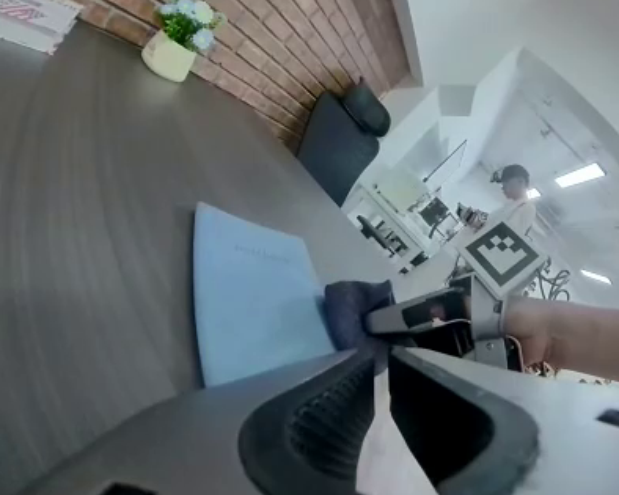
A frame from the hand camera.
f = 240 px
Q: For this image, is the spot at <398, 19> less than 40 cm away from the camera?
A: no
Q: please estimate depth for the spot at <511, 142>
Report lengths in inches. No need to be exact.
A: 110 in
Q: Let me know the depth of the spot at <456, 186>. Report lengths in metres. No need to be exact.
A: 3.85 m
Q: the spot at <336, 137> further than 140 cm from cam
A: no
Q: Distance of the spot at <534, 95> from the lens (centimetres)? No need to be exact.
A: 169 cm
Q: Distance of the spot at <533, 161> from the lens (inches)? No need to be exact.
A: 103 in
